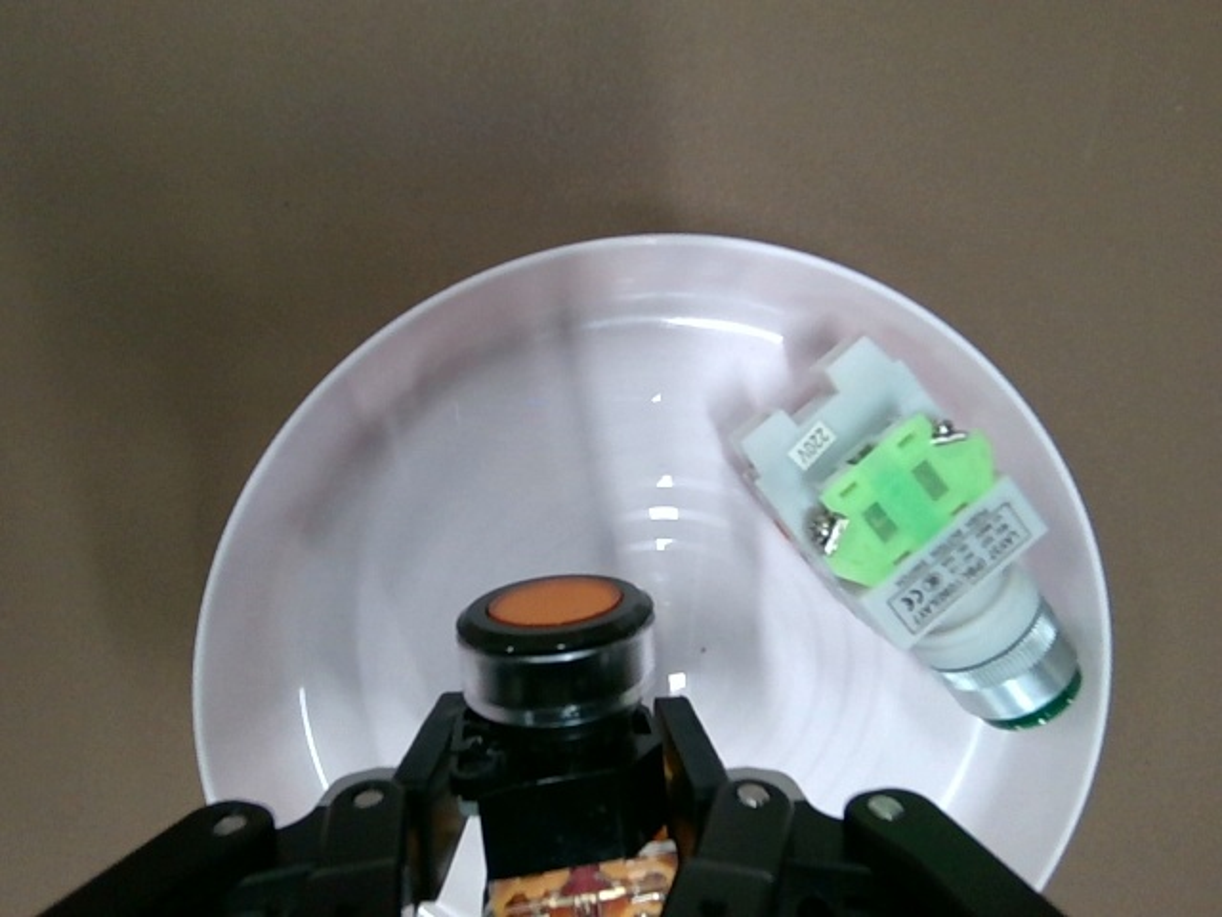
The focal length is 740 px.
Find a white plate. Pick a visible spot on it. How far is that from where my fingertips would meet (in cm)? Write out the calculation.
Where the fingertips would meet: at (566, 730), depth: about 16.4 cm
White plate: at (531, 428), depth: about 15.3 cm
Forward = object depth - fingertip depth = 15.3 - 16.4 = -1.1 cm
Right of the fingertips: about -0.6 cm
Down from the fingertips: about -6.6 cm
Distance = sqrt(forward^2 + right^2 + down^2) = sqrt((-1.1)^2 + (-0.6)^2 + (-6.6)^2) = 6.7 cm
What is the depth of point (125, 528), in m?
0.15
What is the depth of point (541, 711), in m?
0.13
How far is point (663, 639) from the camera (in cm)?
16.3
